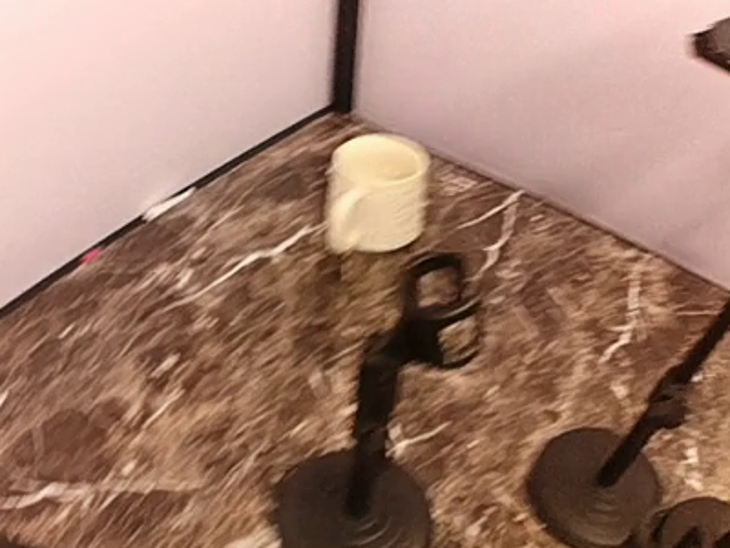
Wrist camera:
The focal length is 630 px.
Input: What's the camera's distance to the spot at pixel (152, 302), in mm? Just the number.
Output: 572
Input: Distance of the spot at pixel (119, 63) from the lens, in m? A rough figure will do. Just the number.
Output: 0.58
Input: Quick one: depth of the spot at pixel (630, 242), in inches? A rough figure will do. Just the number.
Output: 31
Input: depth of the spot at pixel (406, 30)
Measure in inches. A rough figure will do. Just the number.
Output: 32
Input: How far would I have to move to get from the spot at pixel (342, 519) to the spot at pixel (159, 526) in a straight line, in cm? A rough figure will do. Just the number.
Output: 13
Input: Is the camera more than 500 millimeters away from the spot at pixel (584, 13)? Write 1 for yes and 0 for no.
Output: 1
